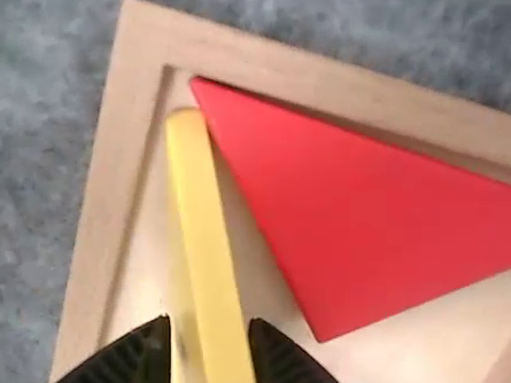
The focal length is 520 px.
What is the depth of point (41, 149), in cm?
12.6
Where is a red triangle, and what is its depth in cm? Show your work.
Position in the image: (376, 228)
Edge pixels: (319, 340), (387, 145)
Apparent size = sqrt((387 - 319)^2 + (340 - 145)^2) = 207 px
Physical size ≈ 5.0 cm
Distance from the camera = focal length * physical size / apparent size = 520 * 5.0 / 207 = 12.6 cm
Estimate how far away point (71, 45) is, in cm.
11.6
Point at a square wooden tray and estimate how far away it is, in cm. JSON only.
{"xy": [447, 374], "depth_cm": 14.3}
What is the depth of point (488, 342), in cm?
13.7
